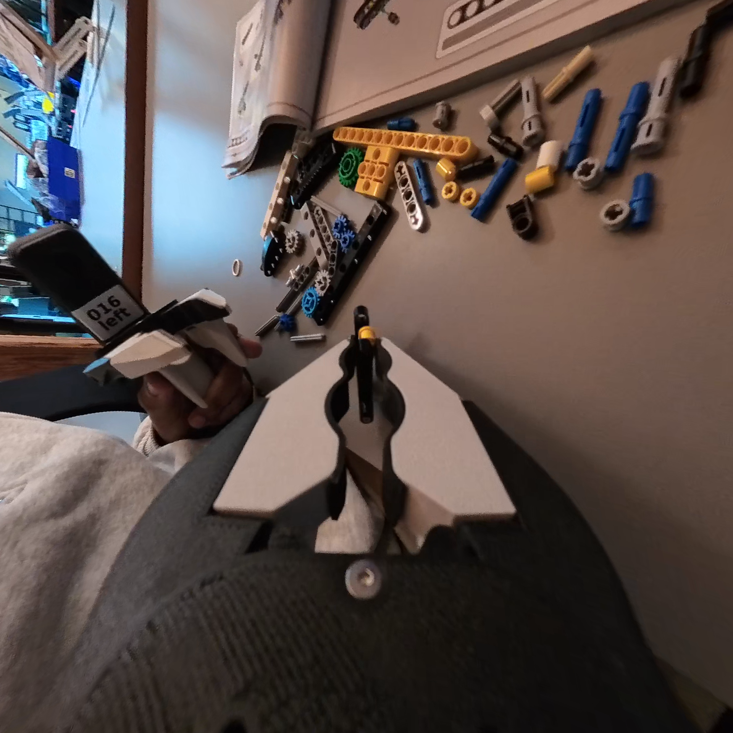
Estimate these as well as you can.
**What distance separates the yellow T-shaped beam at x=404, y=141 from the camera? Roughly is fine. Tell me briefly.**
Estimated at 6 in.

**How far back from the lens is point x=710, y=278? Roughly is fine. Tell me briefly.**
4 in from the camera.

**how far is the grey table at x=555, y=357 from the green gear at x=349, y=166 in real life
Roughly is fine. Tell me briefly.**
Estimated: 6 in.

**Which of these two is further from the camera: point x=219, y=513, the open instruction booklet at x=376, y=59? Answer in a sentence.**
The more distant is the open instruction booklet at x=376, y=59.

